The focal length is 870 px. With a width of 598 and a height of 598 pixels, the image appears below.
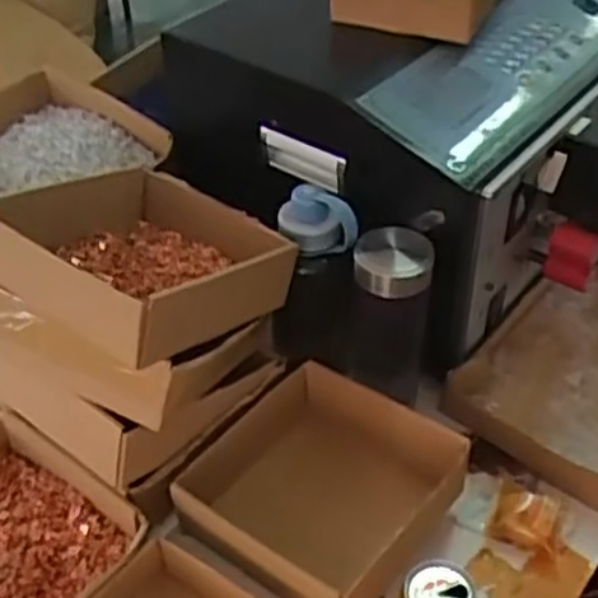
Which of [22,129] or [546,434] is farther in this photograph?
[22,129]

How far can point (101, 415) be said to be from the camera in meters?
0.741

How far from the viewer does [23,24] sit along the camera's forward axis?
2.141 metres

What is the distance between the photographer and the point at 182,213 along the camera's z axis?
2.848ft

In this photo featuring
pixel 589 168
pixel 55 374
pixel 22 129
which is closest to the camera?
pixel 55 374

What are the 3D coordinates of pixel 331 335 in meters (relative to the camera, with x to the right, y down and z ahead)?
(0.037, 0.041, 0.965)

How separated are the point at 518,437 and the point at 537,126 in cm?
29.9

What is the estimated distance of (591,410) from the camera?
0.906 metres

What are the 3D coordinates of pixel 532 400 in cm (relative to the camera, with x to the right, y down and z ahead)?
(24.8, 10.7, 90.5)

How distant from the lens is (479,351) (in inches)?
35.16

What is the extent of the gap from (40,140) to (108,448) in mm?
377

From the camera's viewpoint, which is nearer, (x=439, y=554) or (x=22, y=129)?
(x=439, y=554)

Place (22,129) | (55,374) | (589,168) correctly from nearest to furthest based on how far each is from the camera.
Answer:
(55,374)
(589,168)
(22,129)

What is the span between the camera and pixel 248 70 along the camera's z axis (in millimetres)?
805

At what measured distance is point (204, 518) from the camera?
0.755m

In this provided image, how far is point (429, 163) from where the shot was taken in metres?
0.772

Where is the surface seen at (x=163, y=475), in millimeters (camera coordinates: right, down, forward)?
(-122, 159, 781)

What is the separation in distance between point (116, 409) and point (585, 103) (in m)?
0.541

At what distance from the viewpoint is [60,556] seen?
30.01 inches

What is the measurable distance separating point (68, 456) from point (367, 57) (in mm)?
486

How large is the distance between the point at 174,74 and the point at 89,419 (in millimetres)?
370

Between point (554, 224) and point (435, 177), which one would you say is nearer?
point (435, 177)

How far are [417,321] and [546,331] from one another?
5.99 inches
